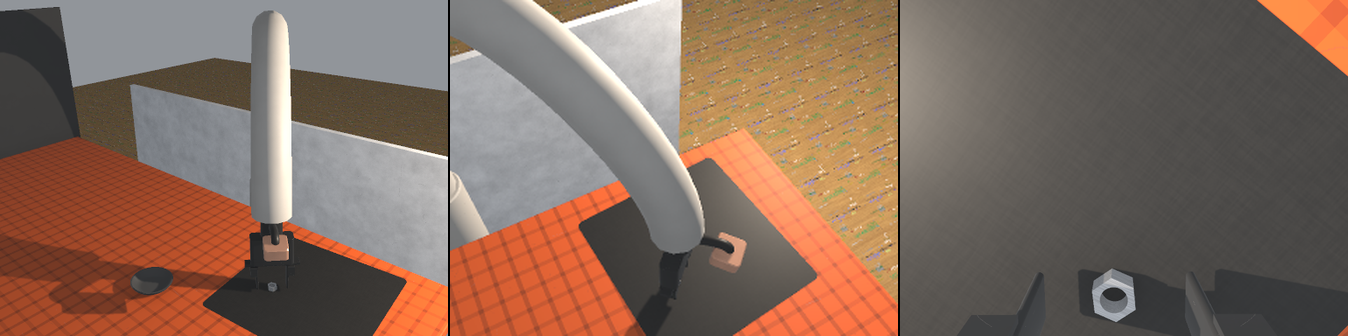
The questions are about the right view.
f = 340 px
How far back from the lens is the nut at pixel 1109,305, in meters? 0.138 meters.
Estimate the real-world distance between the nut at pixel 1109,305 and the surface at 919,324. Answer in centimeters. 8.4 centimeters.
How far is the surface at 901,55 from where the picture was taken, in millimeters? 126 millimeters.
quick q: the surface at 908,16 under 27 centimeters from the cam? Yes.
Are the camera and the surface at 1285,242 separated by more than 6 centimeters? Yes.
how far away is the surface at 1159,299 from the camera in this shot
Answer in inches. 5.6 inches.
